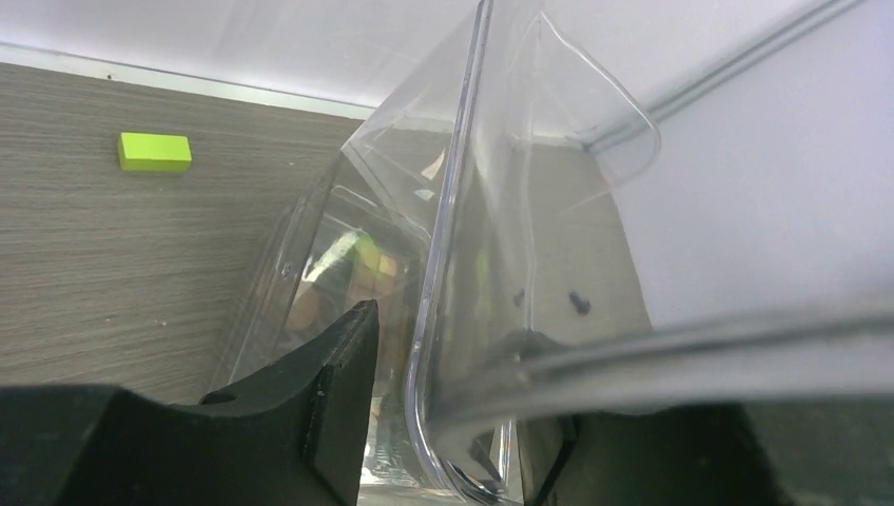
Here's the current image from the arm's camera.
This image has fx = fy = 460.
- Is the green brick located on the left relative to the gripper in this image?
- Yes.
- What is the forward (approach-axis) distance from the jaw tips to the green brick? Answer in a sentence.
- It's 9.1 inches.
